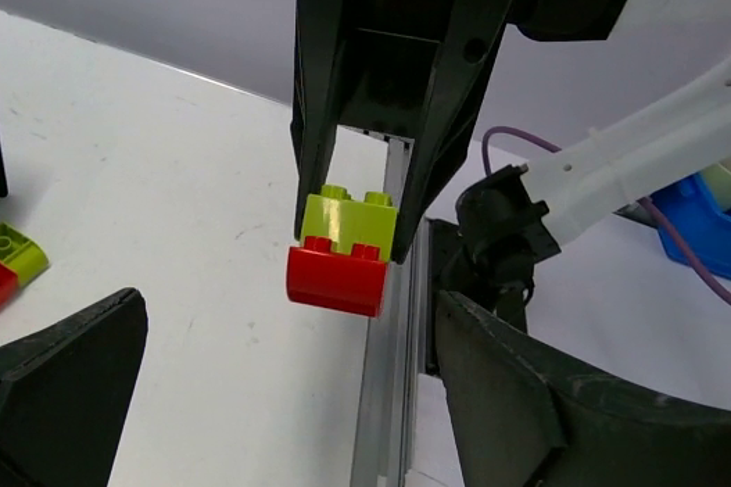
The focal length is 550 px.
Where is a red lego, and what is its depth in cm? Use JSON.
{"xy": [332, 280], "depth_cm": 17.8}
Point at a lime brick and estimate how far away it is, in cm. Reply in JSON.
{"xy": [4, 243], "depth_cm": 44.5}
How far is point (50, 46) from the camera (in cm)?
65.0
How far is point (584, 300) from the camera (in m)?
0.631
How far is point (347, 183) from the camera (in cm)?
64.2
